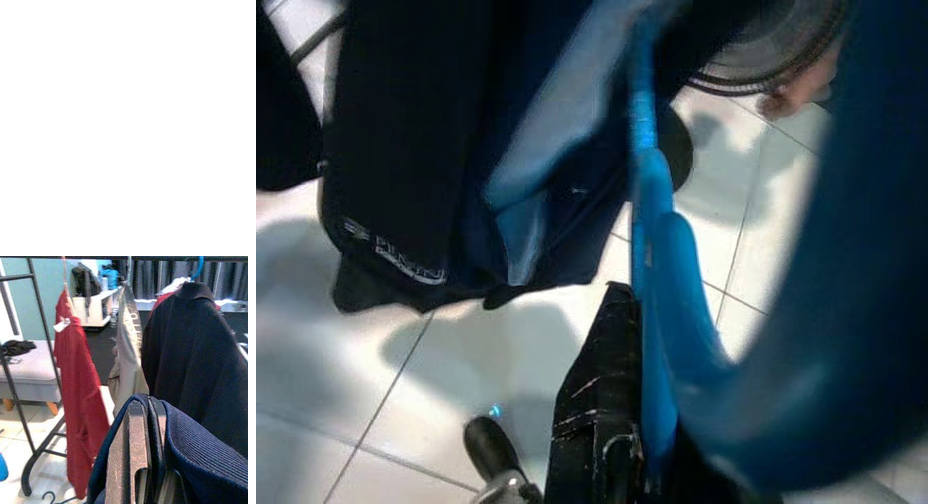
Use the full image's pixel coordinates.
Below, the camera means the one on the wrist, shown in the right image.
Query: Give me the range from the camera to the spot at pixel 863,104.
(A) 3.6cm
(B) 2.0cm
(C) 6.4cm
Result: C
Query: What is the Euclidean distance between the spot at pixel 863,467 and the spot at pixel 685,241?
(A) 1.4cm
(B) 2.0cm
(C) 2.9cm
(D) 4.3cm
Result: D
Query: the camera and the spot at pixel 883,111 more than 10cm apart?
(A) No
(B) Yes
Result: A
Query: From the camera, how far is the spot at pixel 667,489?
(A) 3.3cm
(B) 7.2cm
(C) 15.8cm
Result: B
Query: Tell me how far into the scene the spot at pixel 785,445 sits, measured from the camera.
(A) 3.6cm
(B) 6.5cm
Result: B
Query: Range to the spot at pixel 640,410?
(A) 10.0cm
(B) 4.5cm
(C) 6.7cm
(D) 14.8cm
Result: C
